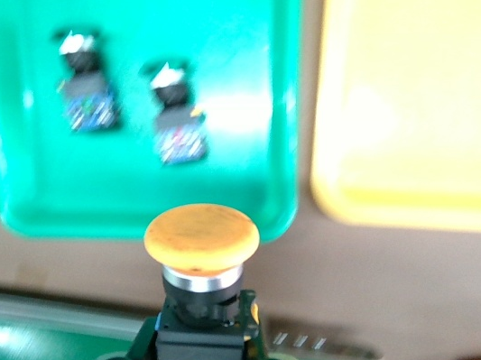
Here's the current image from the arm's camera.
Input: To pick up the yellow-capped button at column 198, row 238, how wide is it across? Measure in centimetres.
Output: 4.1 cm
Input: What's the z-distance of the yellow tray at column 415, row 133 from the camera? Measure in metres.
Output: 0.280 m
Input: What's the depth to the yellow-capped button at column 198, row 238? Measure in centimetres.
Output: 12.5 cm
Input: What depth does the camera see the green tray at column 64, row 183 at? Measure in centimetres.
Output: 31.0 cm
